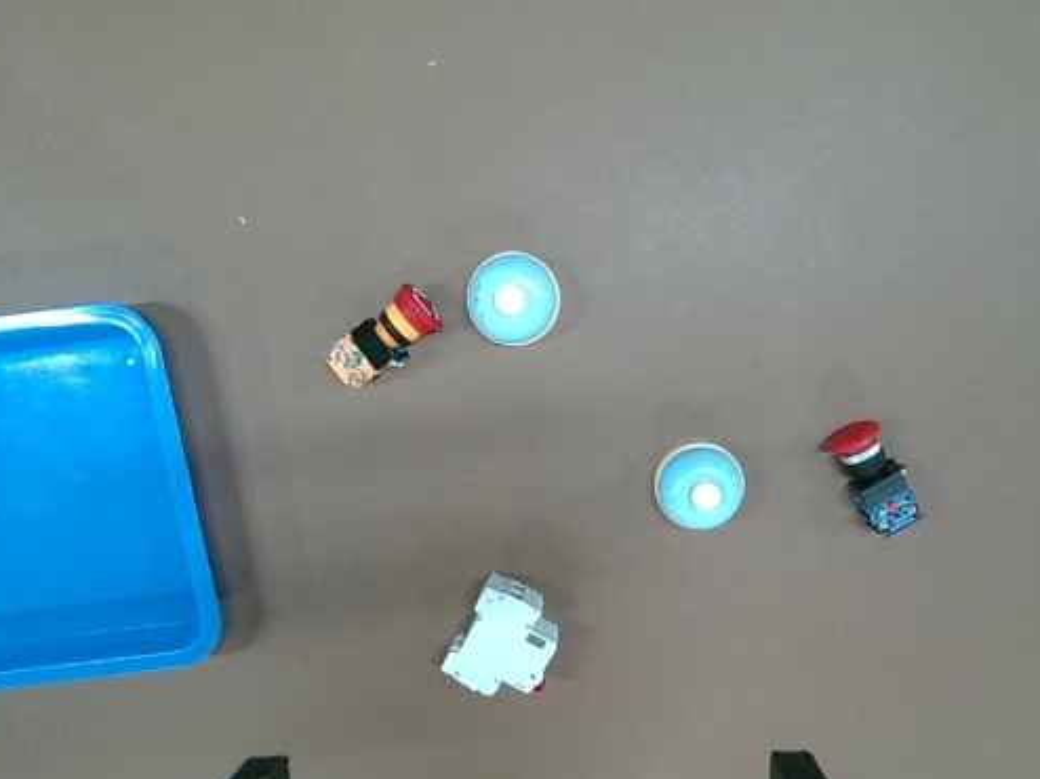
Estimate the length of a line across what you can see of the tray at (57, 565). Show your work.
Actual span ≈ 26.5 cm
Edge pixels: (20, 315), (66, 679)
Span in pixels = √((66 - 20)² + (679 - 315)²) = 367 px
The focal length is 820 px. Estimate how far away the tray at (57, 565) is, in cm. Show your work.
Depth = focal length × actual span / span in pixels = 820 × 26.5 / 367 = 59.2 cm
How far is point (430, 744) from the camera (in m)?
0.641
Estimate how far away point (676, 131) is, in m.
0.544
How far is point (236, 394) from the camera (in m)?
0.583
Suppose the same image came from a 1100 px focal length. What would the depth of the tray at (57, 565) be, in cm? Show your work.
Depth = focal length × actual span / span in pixels = 1100 × 26.5 / 367 = 79.4 cm
